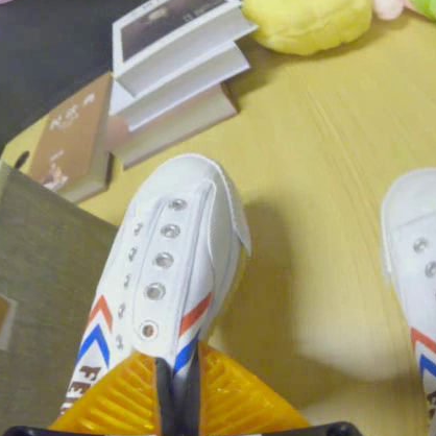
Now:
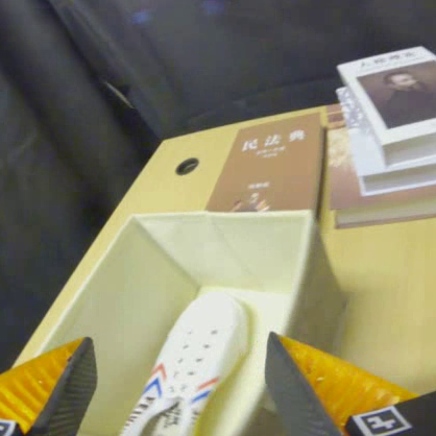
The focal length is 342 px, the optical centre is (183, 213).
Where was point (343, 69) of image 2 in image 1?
[116, 25]
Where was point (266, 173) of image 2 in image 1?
[63, 142]
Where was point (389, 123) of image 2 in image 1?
[127, 55]
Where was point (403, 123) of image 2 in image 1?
[138, 51]
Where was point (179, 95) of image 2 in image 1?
[5, 101]
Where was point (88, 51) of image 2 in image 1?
out of view
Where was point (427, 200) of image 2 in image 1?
[193, 114]
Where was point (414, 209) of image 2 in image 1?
[185, 127]
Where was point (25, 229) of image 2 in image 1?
out of view
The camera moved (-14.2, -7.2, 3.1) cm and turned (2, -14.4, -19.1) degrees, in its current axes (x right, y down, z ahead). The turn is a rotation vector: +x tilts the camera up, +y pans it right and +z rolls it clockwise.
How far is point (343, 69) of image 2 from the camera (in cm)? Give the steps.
In image 1: (116, 25)
Lens distortion: too large to triangulate
Depth ≈ 48.5 cm
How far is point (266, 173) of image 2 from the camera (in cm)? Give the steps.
In image 1: (63, 142)
Lens distortion: too large to triangulate
Depth ≈ 50.8 cm
